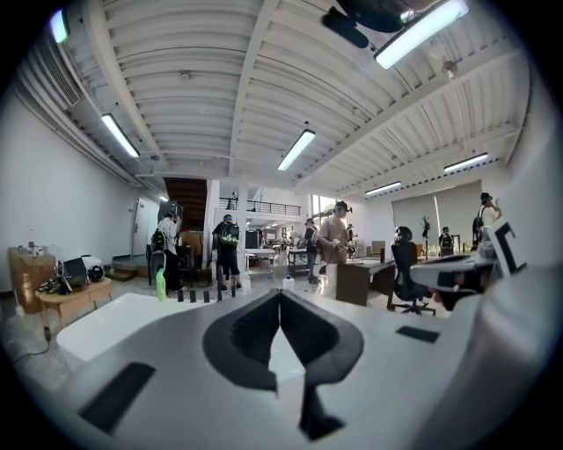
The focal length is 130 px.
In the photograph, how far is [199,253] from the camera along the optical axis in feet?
9.347

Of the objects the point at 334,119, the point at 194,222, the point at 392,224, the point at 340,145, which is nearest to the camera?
the point at 334,119

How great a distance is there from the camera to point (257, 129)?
190.3cm

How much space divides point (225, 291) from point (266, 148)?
2946 millimetres

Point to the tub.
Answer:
[123,325]

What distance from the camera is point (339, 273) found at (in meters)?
1.566

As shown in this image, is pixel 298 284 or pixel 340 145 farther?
pixel 298 284

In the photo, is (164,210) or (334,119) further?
(164,210)

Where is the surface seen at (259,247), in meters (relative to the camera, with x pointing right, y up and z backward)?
(-0.610, -0.618, -3.646)

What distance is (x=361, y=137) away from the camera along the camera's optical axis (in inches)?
67.87

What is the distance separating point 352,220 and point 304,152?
4723mm

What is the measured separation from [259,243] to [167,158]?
3.202 meters

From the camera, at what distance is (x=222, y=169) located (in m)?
3.124

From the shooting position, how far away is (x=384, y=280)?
1.539 meters

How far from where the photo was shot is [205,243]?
3.084 meters

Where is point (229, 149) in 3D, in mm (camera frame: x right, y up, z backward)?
(-1048, 1538, -2380)

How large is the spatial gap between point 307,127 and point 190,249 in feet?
10.437

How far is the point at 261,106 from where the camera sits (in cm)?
146.4
